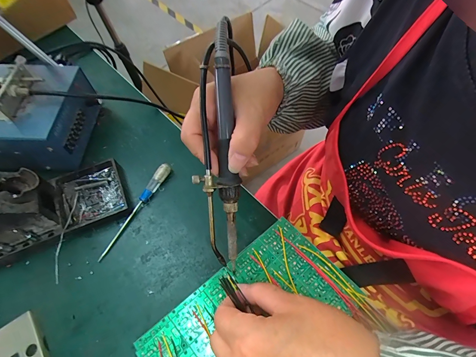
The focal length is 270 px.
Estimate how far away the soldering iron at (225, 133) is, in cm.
21.9
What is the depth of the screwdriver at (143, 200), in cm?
30.4
